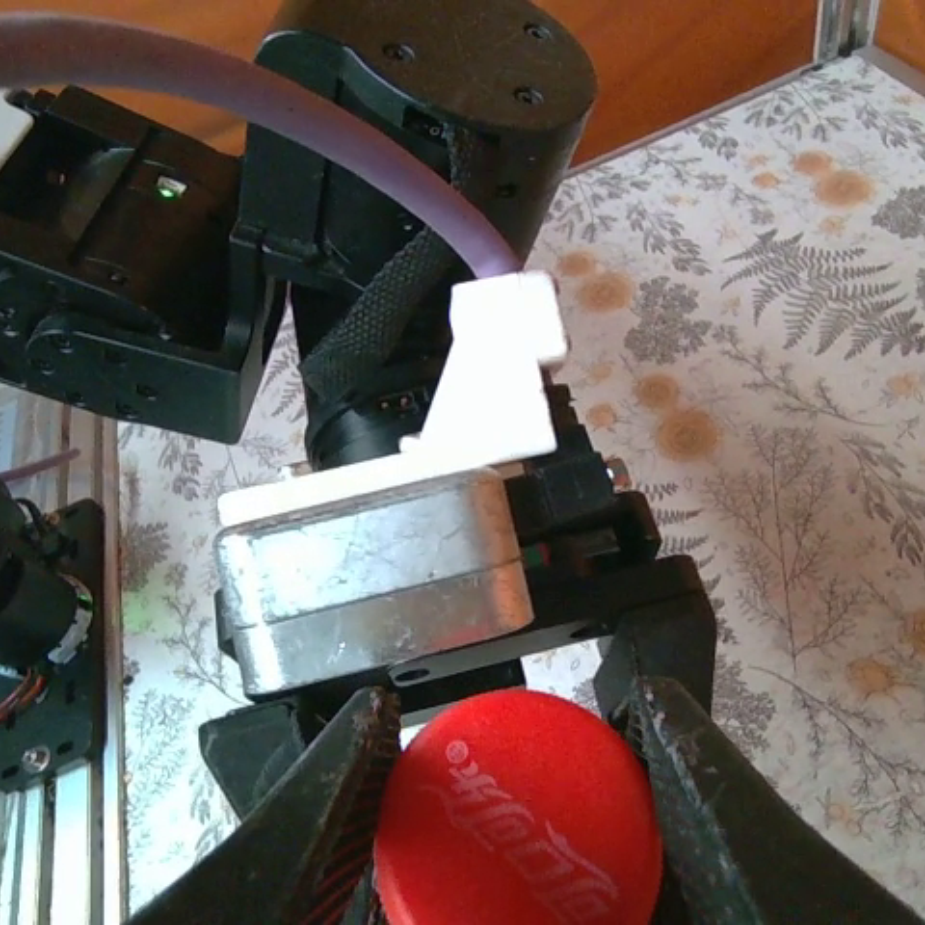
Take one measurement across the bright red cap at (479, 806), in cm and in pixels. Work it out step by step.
Actual size ≈ 2.3 cm
Edge pixels: (382, 806), (654, 806)
Size in pixels = 654 - 382 = 272 px
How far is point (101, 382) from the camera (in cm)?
19.8
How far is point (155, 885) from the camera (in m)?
0.391
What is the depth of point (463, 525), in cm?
10.3
